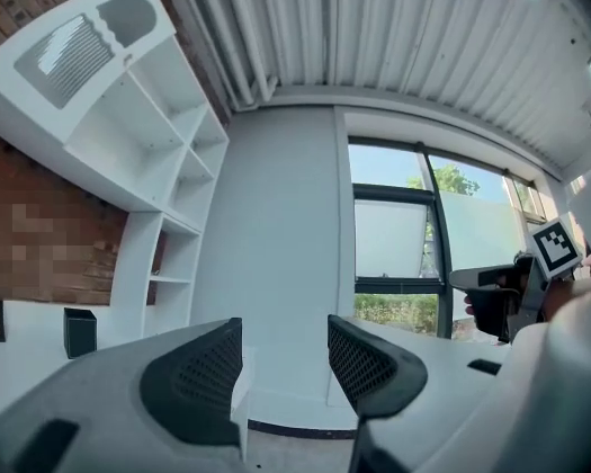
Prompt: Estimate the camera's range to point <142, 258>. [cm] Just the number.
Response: 48.8

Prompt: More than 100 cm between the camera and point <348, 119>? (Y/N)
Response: Y.

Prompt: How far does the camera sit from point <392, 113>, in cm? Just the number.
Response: 137.8

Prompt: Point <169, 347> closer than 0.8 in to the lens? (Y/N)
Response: N.

